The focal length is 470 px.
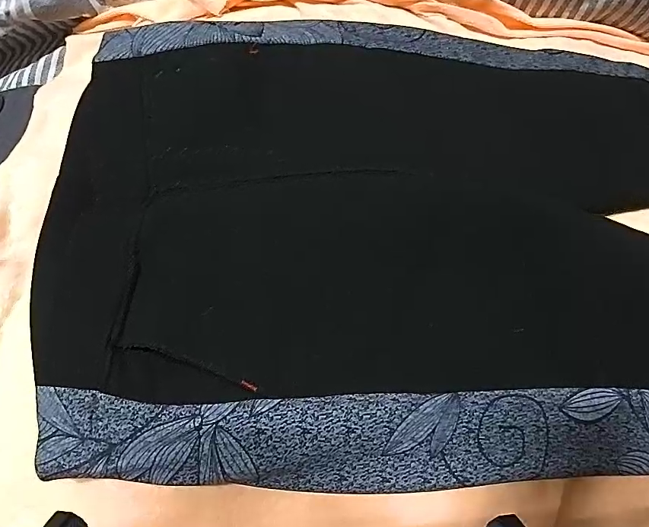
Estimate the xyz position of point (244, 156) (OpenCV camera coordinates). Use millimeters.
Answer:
(-54, -77, 324)

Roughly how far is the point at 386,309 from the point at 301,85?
19.1cm

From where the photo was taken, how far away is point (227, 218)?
0.991 feet

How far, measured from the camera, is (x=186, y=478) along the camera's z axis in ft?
0.790

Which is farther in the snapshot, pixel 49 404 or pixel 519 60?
pixel 519 60

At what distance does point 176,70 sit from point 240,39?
0.200 ft

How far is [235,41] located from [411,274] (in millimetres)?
249

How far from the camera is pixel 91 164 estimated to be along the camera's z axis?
1.054 feet

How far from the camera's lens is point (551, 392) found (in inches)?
10.58

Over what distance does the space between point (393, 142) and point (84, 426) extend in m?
0.284

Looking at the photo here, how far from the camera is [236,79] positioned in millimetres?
353

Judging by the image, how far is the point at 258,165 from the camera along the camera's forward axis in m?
0.321

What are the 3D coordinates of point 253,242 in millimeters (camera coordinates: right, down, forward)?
(-44, -13, 295)

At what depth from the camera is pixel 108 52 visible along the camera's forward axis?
1.191 feet

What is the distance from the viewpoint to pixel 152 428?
9.76 inches

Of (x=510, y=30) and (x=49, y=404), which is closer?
(x=49, y=404)

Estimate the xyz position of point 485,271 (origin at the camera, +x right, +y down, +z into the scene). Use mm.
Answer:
(104, 1, 296)

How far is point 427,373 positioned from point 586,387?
0.115 meters

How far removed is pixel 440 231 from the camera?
12.00 inches

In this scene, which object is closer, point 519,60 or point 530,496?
point 530,496

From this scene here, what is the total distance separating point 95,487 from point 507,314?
28.7cm
